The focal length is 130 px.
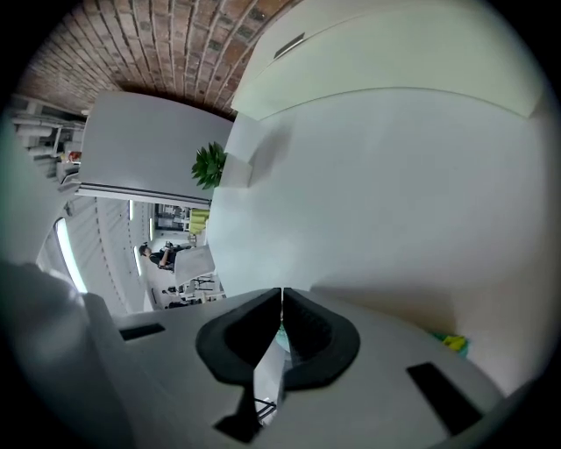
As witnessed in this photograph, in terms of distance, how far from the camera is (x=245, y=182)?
195mm

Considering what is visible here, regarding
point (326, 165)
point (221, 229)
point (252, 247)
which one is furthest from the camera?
point (221, 229)

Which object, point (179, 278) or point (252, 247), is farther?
point (179, 278)

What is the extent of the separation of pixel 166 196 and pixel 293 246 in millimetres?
809

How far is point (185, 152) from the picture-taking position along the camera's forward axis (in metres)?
0.55

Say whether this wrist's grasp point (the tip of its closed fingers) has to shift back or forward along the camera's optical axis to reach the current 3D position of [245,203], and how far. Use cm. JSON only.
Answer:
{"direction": "forward", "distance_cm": 9.7}

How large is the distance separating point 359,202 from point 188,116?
857 mm

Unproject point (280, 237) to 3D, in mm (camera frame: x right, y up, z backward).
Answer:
(-2, -13, -134)

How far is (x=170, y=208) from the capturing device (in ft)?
11.60

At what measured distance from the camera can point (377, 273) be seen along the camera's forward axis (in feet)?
0.22

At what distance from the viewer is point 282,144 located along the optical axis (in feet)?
0.47

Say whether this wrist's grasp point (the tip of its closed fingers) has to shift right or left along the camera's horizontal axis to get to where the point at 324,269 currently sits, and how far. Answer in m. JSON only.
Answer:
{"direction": "right", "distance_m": 0.038}

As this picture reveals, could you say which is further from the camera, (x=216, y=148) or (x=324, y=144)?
(x=216, y=148)

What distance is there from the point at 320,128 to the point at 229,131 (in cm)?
77.5

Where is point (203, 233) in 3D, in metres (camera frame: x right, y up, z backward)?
(-1.969, -0.221, -3.000)

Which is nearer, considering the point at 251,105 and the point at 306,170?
the point at 306,170

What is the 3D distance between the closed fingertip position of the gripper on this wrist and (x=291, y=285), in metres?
0.02

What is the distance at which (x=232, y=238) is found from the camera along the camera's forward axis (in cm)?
23.9

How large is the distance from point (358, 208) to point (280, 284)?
0.10m

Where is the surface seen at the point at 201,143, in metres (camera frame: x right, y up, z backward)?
(-0.440, 0.438, -0.579)

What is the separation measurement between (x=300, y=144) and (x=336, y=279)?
126 millimetres

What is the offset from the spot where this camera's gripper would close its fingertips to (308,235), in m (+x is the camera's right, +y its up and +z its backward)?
(0.028, 0.044, -0.002)

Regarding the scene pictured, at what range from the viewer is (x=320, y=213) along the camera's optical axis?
3.96 inches

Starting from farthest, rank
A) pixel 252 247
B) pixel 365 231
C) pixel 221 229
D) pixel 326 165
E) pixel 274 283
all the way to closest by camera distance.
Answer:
pixel 221 229, pixel 252 247, pixel 274 283, pixel 326 165, pixel 365 231

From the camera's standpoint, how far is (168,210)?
3509 millimetres

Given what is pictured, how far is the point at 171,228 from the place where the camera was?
11.820ft

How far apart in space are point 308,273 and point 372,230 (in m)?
0.06
